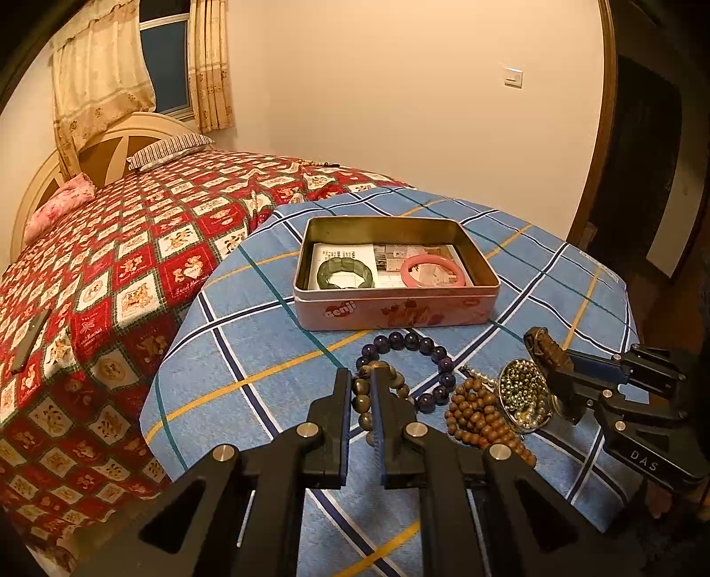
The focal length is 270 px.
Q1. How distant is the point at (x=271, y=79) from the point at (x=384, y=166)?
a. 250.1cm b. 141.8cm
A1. b

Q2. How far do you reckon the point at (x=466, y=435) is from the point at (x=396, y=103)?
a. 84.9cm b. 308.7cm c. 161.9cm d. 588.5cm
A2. c

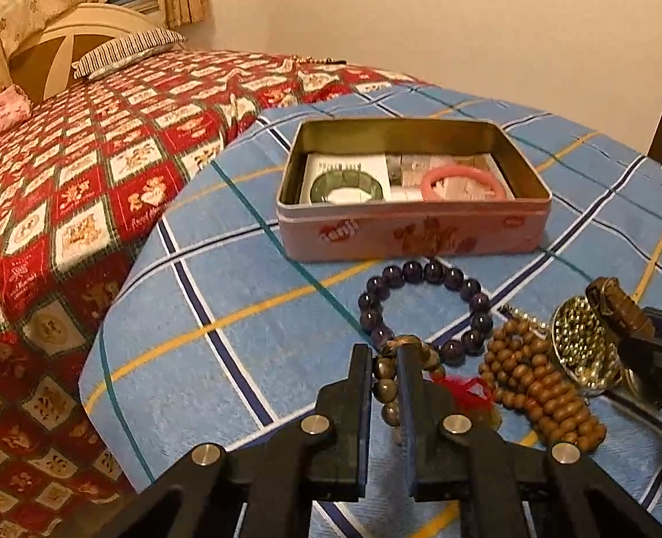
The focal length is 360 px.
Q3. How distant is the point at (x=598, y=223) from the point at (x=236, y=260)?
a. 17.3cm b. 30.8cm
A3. b

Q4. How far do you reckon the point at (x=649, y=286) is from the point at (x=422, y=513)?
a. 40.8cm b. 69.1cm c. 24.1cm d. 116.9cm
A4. c

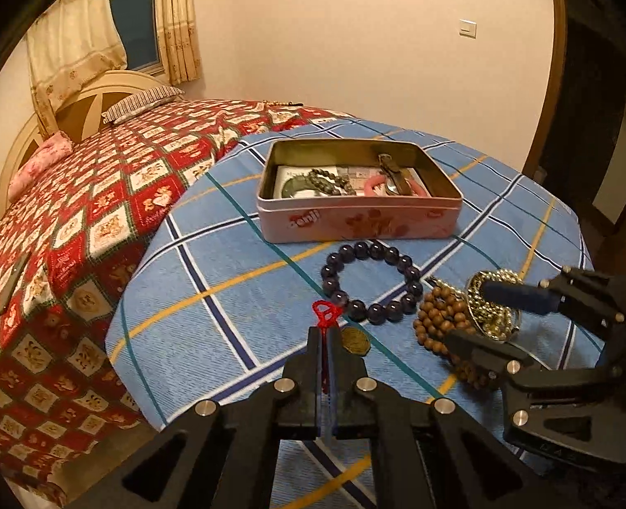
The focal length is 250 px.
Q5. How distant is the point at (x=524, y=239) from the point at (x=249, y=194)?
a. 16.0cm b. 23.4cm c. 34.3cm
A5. c

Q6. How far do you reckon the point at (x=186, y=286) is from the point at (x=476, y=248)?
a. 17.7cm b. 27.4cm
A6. b

